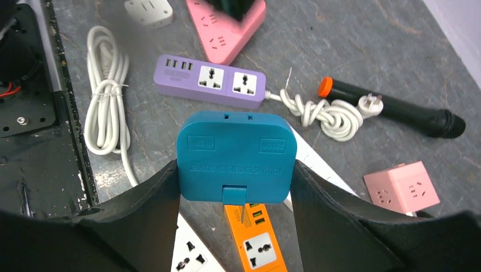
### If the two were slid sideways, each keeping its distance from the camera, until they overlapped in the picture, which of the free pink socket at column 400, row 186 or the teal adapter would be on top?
the teal adapter

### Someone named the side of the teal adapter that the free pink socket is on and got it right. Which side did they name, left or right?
right

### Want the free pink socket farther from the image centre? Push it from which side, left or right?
left

